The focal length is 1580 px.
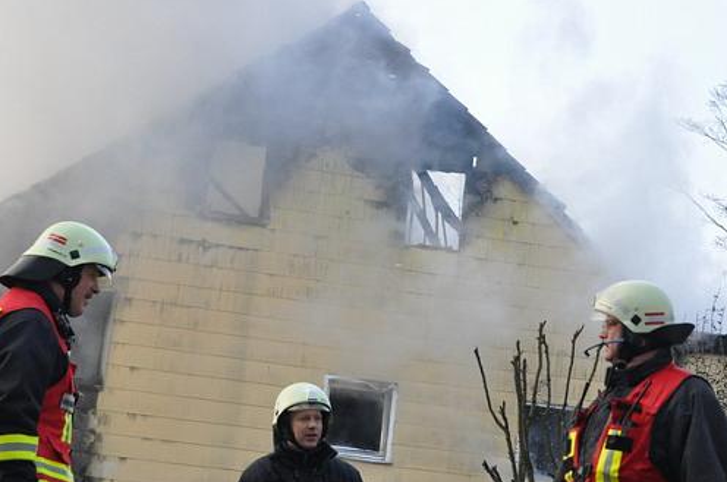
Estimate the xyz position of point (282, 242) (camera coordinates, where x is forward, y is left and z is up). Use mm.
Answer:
(21088, 1084, -20)

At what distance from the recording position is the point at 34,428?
535cm

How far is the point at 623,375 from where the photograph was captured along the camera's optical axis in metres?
5.69

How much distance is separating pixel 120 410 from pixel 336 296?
10.4ft

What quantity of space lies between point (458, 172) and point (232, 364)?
4106mm

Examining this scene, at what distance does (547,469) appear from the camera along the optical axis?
20684mm

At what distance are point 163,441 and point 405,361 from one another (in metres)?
3.32

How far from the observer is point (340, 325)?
68.6ft

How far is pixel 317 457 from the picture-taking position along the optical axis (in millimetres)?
6922

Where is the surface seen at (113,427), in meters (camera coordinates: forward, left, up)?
(20.37, 3.21, -2.39)

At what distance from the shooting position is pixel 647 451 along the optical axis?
5.40m

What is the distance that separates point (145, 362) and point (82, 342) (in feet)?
2.85

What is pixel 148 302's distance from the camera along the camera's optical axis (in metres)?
20.8

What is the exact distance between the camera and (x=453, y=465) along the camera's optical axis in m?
20.9

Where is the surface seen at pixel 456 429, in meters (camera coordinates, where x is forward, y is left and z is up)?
(21.00, -1.24, -2.52)

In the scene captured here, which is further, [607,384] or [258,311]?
[258,311]

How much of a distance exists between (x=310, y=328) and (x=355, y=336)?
0.61 m

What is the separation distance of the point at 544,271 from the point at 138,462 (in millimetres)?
5995

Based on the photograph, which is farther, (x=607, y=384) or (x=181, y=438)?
(x=181, y=438)

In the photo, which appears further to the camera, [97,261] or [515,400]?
[515,400]

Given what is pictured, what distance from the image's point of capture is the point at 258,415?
20626 millimetres
